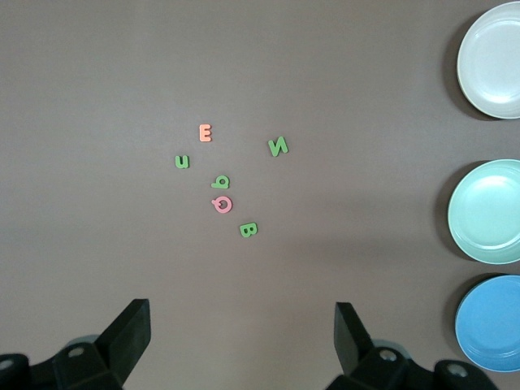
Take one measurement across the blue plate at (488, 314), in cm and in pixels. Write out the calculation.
True size ≈ 18.0 cm
Opposite edges: (487, 280), (487, 368)
Apparent size = 368 − 280 = 88 px
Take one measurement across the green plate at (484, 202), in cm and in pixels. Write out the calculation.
True size ≈ 18.5 cm
Opposite edges: (483, 164), (483, 262)
Apparent size = 262 − 164 = 98 px
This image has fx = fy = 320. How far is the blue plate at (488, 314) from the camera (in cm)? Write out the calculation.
Distance = focal length × true size ÷ apparent size = 320 × 18.0 ÷ 88 = 65.5 cm
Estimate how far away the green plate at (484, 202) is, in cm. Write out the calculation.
Distance = focal length × true size ÷ apparent size = 320 × 18.5 ÷ 98 = 60.4 cm
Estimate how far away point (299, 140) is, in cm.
59.7
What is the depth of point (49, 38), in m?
0.584
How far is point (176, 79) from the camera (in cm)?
58.8
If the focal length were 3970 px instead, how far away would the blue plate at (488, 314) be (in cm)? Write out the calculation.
Distance = focal length × true size ÷ apparent size = 3970 × 18.0 ÷ 88 = 812.0 cm
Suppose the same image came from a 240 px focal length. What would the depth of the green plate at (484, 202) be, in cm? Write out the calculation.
Distance = focal length × true size ÷ apparent size = 240 × 18.5 ÷ 98 = 45.3 cm
